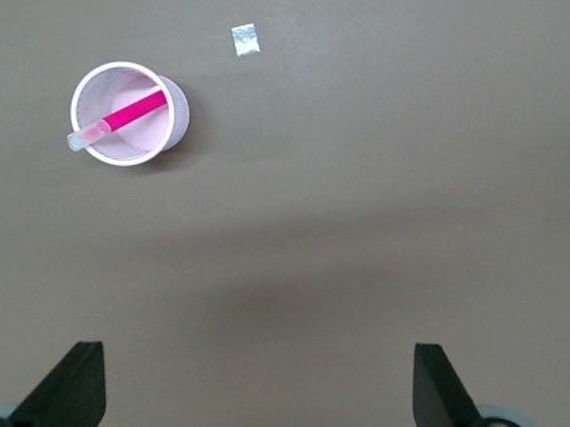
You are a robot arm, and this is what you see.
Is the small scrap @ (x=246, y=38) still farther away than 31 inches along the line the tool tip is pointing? no
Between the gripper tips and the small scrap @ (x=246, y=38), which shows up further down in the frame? the gripper tips
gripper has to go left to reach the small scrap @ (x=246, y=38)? yes
